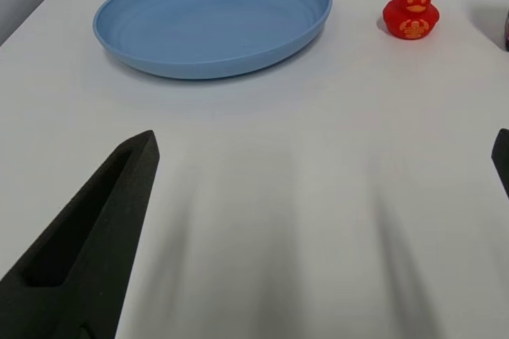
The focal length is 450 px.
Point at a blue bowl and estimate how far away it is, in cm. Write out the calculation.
Position in the image: (209, 21)
Endpoints: (97, 37), (331, 4)
Span in pixels = √((331 − 97)² + (37 − 4)²) = 236 px
Actual span ≈ 19.4 cm
Depth = focal length × actual span ÷ span in pixels = 450 × 19.4 ÷ 236 = 37.0 cm
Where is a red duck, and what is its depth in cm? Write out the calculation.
Position in the image: (409, 12)
Endpoints: (384, 21), (431, 3)
Span in pixels = √((431 − 384)² + (21 − 3)²) = 50 px
Actual span ≈ 3.9 cm
Depth = focal length × actual span ÷ span in pixels = 450 × 3.9 ÷ 50 = 35.1 cm
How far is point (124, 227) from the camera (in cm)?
9.7
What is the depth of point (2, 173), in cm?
27.5
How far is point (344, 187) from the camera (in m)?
0.250
